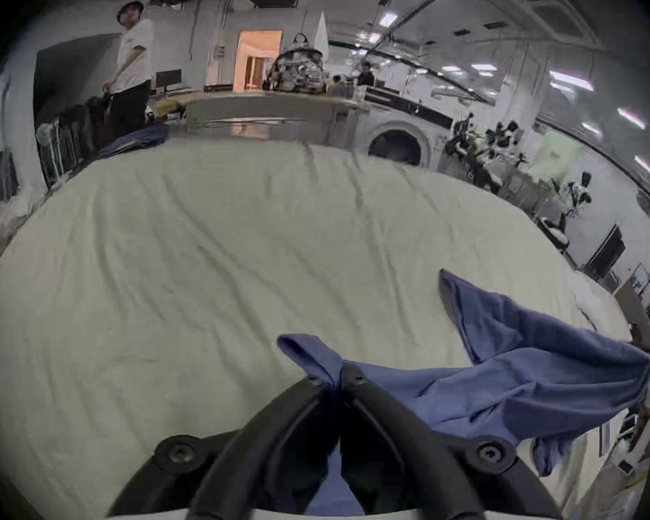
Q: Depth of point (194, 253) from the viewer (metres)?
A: 0.248 m
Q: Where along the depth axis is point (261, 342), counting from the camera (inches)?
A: 7.5 in
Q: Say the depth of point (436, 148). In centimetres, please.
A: 115.2 cm
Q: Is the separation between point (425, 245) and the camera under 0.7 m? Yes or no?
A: yes
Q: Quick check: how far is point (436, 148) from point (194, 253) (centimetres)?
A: 144.9 cm
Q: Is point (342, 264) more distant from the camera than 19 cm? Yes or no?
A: yes
